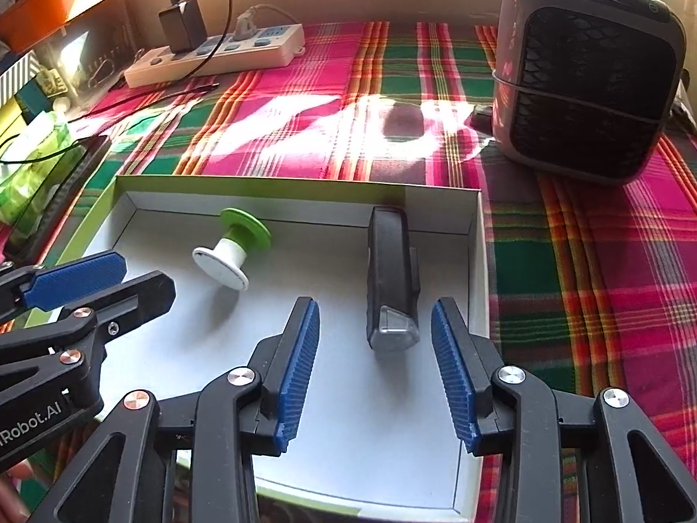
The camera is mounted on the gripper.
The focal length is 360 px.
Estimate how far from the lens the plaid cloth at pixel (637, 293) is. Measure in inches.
Around 6.3 inches.

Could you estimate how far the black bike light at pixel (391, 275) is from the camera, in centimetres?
Around 15.2 centimetres.

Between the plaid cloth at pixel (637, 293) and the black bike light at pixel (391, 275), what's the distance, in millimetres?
Around 144 millimetres.

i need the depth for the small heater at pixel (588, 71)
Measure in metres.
Around 0.157 metres.

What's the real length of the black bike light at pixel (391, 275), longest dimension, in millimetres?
Around 69 millimetres.

